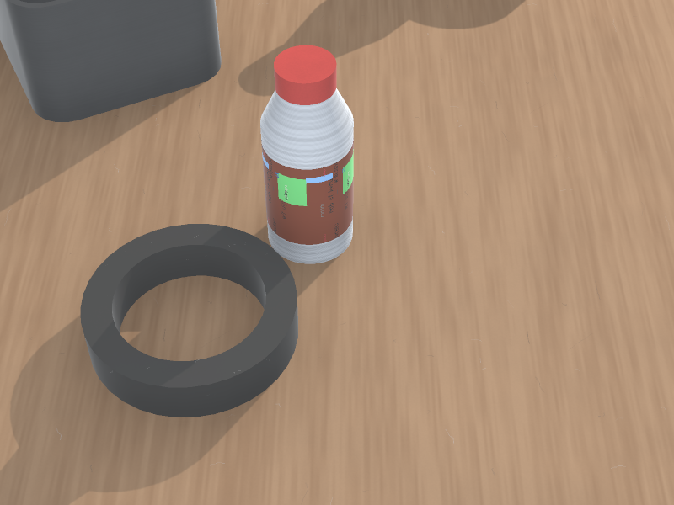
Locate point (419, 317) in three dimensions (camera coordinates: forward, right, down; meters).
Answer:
(0.572, 0.043, 0.034)

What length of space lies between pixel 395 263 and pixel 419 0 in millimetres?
249

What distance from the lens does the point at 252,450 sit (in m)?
0.517

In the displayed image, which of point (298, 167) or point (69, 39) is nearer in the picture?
point (298, 167)

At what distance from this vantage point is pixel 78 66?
0.655 meters

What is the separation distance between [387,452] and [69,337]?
0.174 metres

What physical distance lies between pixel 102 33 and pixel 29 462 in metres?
0.262

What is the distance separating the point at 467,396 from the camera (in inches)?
21.19

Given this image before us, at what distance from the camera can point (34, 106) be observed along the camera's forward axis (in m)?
0.681

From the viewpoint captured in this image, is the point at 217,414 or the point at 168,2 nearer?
the point at 217,414

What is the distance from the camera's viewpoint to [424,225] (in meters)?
0.617

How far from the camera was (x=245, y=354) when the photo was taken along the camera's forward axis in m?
0.526

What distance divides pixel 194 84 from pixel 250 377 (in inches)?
9.77

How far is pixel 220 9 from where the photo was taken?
76.1 cm

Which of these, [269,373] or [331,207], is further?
[331,207]

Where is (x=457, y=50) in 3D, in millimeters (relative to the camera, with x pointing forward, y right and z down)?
(728, 79, -133)

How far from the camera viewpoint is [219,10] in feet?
2.494
